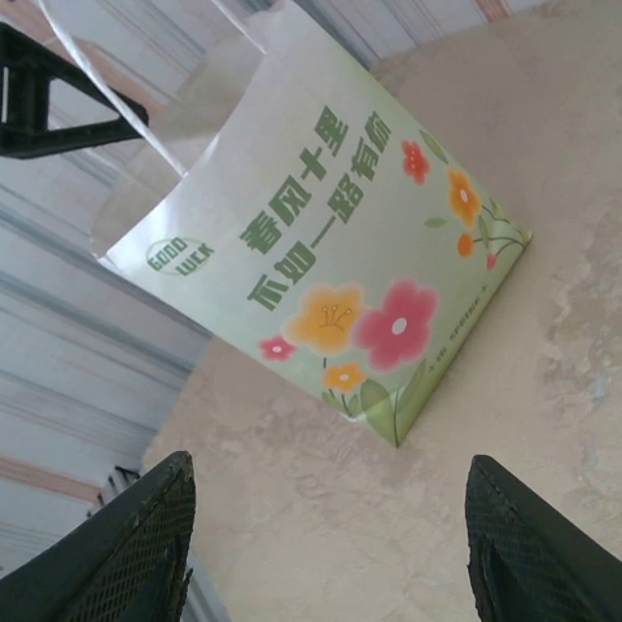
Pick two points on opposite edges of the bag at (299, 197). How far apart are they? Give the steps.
Actual size ≈ 29.5 cm
Endpoints: (163, 111), (481, 312)
Size in the image = sqrt((481 - 163)^2 + (312 - 111)^2) = 376 px
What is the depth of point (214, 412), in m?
0.64
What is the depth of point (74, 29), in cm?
63.8
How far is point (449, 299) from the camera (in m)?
0.36
